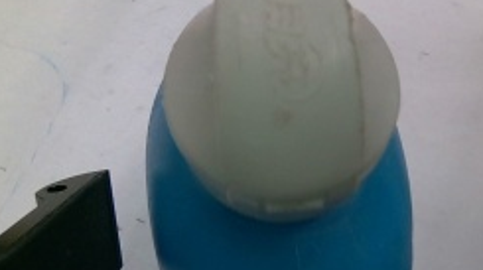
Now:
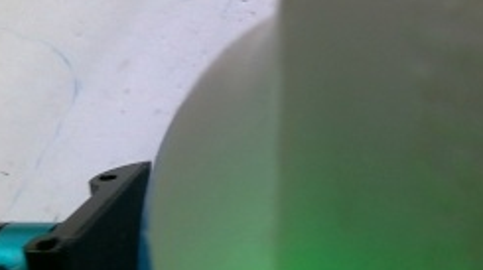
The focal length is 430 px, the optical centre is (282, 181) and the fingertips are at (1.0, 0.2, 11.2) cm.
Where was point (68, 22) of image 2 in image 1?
[55, 32]
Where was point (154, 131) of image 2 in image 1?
[138, 125]
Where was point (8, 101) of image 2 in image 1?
[3, 104]
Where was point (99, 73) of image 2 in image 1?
[85, 77]
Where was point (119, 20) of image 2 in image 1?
[101, 29]
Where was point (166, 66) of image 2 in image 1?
[145, 68]
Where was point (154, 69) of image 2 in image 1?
[135, 71]
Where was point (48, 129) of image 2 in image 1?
[41, 127]
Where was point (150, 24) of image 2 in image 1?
[130, 32]
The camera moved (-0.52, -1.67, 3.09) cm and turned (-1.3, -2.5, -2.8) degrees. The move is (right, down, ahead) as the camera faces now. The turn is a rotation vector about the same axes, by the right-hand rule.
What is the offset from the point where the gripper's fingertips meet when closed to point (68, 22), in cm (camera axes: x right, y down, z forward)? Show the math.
Match in image 1: (55, 32)
Lens distortion: small
With the camera's turn undone = (55, 32) rotated by (1.3, 2.5, 2.8) degrees = (84, 14)
Shift in x = 84 - 68 = 16 px
Pixels from centre = 84 - 282 = -198 px
Depth = (focal length * move right - pixels from centre * move ahead) / shift = (430 * (-0.52) - (-198) * 3.09) / 16 = (-223.6 - (-611.82)) / 16 = 388.22 / 16 = 24.3 cm
Right of the camera ≈ -12.3 cm
Down from the camera ≈ -9.0 cm
Offset = (right, down, depth) - fingertips = (-12.3, -9.0, 24.3) - (1.0, 0.2, 11.2) = (-13.3, -9.2, 13.1) cm
If I closed now, would that point be between the fingertips? no
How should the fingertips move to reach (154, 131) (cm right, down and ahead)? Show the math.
Match in image 1: (138, 125)
Lens distortion: small
With the camera's turn undone = (138, 125) rotated by (1.3, 2.5, 2.8) degrees = (161, 109)
Shift in y = 109 - 131 = -22 px
Pixels from centre = 109 - 181 = -72 px
Depth = (focal length * move down - pixels from centre * move ahead) / shift = (430 * (-1.67) - (-72) * 3.09) / (-22) = (-718.1 - (-222.48)) / (-22) = -495.62 / (-22) = 22.5 cm
Right of the camera = (x - centre x) * depth / focal length = (154 - 282) * 22.5 / 430 = -6.7 cm
Down from the camera = (y - centre y) * depth / focal length = (131 - 181) * 22.5 / 430 = -2.6 cm
Offset = (right, down, depth) - fingertips = (-6.7, -2.6, 22.5) - (1.0, 0.2, 11.2) = (-7.7, -2.8, 11.3) cm
If I closed now, would that point be between the fingertips? no
